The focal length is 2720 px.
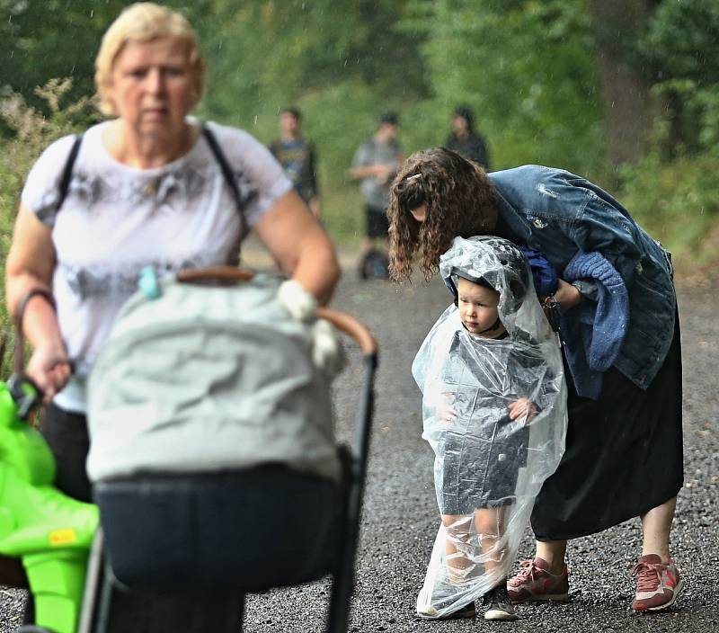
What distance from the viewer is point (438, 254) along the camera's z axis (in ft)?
28.9

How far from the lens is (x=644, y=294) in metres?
9.34

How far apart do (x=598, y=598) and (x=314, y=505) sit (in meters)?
4.81

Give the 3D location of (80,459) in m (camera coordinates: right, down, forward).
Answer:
(-0.65, 0.33, 6.36)

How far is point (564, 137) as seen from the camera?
146 feet

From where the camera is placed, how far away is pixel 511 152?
46.7m

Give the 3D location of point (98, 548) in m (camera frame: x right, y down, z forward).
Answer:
(-0.55, 0.49, 5.77)

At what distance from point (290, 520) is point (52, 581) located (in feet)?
3.13

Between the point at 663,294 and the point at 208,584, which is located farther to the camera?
the point at 663,294

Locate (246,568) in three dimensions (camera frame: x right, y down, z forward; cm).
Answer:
(-22, 48, 523)

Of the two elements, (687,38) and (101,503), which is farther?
(687,38)

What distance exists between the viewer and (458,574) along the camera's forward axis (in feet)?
30.7

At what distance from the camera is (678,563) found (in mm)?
10812

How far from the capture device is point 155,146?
6.02 m

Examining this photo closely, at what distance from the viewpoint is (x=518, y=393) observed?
9211 millimetres

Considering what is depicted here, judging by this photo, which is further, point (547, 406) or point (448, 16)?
point (448, 16)

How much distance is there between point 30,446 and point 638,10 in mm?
31637

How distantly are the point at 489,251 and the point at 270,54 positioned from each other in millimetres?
67324

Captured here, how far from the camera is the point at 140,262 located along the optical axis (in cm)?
600

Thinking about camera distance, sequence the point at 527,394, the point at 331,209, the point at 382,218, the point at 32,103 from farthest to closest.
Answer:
the point at 331,209
the point at 382,218
the point at 32,103
the point at 527,394

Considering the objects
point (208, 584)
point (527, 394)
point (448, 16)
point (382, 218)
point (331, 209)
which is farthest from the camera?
point (331, 209)

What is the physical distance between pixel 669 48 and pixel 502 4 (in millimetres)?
8505

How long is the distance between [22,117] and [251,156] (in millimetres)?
9016
